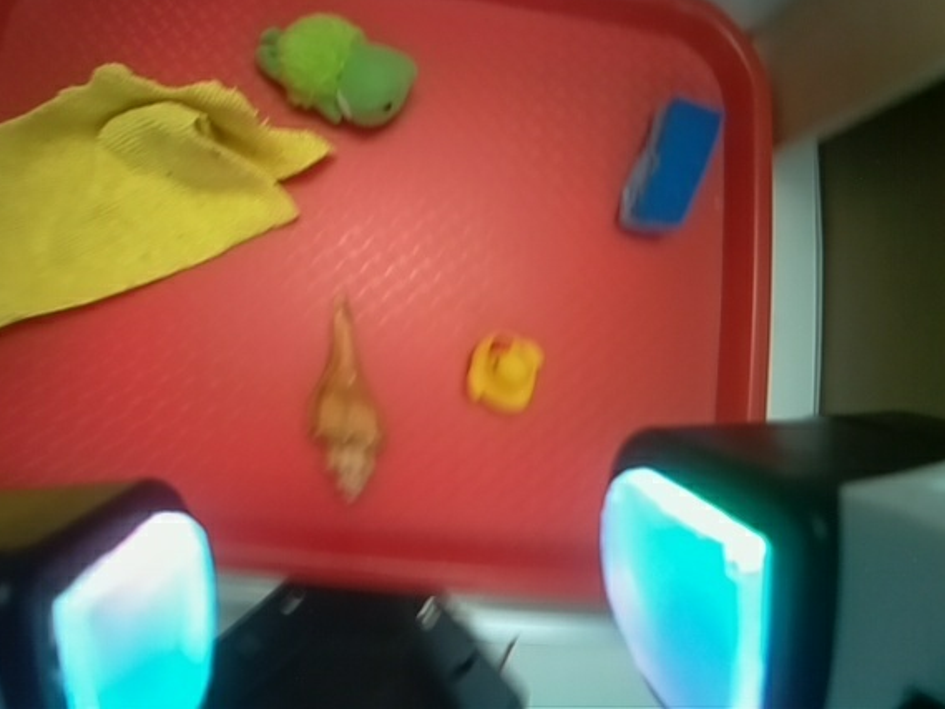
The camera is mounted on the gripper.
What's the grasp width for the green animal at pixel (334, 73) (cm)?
4.1 centimetres

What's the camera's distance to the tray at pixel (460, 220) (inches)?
10.3 inches

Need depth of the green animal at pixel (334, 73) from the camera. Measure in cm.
23.9 centimetres

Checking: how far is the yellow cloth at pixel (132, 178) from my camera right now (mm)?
242 millimetres

